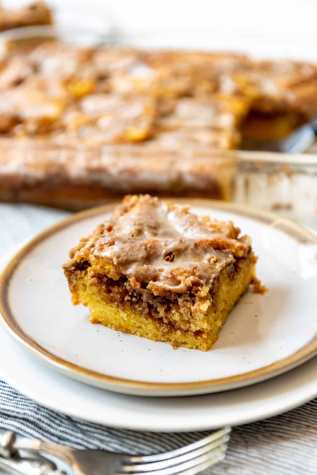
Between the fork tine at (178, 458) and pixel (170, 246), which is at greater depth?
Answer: Pixel (170, 246), by depth.
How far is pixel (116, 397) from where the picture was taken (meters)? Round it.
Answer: It's about 0.38 m away.
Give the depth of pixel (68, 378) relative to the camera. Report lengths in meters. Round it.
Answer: Estimated at 0.39 m.
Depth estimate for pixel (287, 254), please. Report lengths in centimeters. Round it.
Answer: 48 cm or so.
